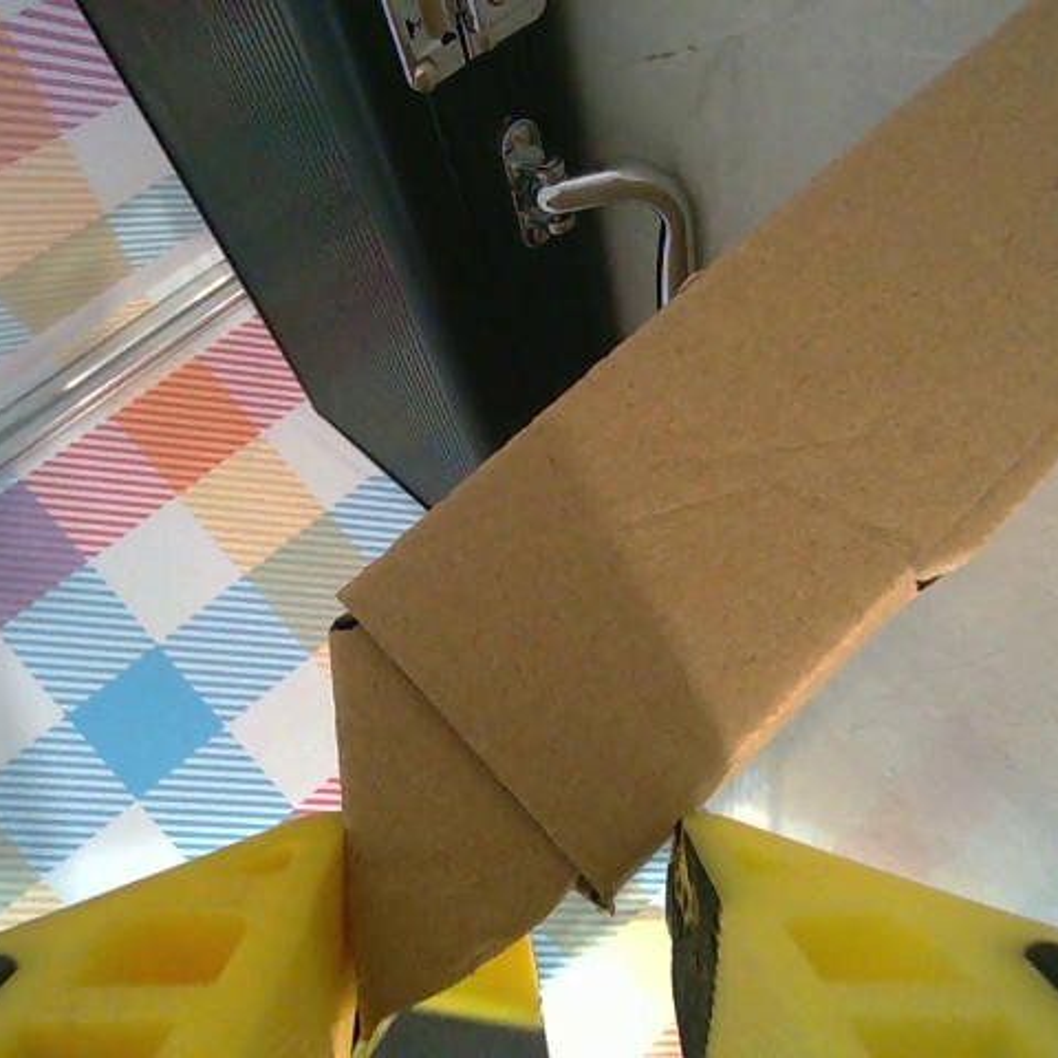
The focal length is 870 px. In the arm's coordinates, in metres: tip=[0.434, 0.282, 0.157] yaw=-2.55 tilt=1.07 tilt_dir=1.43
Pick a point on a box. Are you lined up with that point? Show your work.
Box: at (754, 463)
Spot straight below the gripper: right of the image
Offset right in the image ≈ -0.014 m
Offset up in the image ≈ 0.012 m
Image right, in the arm's axes = (cos(yaw), sin(yaw)) = (cos(-2.55), sin(-2.55)) = (-0.830, -0.558)
Image up, in the arm's axes = (-sin(yaw), cos(yaw)) = (0.558, -0.830)
Move = offset right × image right + offset up × image up = -0.014 × (-0.830, -0.558) + 0.012 × (0.558, -0.830) = (0.018, -0.002) m
Goal = tip + move = (0.434, 0.282) + (0.018, -0.002) = (0.452, 0.280) m
Distance to move = √(0.018² + (-0.002)²) = 0.018 m
Lined up (within 0.02 m)? 0.018 < 0.02, so yes
